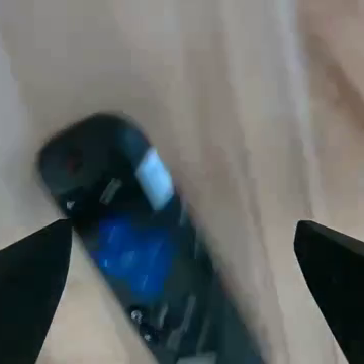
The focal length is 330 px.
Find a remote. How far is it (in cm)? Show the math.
Pixel: (134, 252)
Opposite edges: (106, 282), (195, 225)
Span in the image = √((195 − 106)² + (282 − 225)²) = 106 px
Physical span ≈ 3.6 cm
Distance = focal length × physical span ÷ span in the image = 330 × 3.6 ÷ 106 = 11.2 cm
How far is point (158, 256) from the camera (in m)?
0.11
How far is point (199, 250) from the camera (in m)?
0.12
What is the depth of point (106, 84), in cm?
11.2
